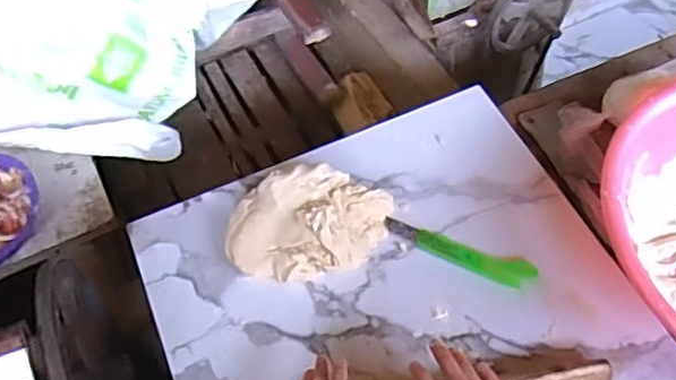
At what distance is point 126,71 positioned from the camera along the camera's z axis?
1.151 metres

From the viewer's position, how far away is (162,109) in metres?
1.123

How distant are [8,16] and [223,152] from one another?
0.437 m

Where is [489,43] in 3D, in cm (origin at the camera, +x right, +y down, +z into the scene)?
(30.5, -29.4, 123.9)

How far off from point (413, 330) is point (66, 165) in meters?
0.690

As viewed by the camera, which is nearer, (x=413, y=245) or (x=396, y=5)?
(x=413, y=245)

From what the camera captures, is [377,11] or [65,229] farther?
[377,11]

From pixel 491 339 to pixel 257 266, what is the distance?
275 millimetres

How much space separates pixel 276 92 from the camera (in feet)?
4.738

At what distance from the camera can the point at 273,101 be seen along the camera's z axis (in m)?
1.427

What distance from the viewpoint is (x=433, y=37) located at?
122.5 cm

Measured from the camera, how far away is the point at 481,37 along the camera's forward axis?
1.241m

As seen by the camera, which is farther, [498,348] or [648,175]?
[648,175]

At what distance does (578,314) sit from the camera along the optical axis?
2.323 feet

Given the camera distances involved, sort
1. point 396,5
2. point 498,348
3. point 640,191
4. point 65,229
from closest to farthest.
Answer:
point 498,348 < point 640,191 < point 65,229 < point 396,5

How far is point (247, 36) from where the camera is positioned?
135.1 centimetres

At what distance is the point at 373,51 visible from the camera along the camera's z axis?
1.294m

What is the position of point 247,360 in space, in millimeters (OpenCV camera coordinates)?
(-92, 179, 708)

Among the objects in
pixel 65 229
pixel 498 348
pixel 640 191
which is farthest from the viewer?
pixel 65 229

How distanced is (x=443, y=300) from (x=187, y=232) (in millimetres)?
315

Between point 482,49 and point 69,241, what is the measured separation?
81.5 cm

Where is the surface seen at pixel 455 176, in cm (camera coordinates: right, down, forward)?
(15.5, -1.7, 82.0)

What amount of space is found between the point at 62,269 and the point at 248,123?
72.9cm
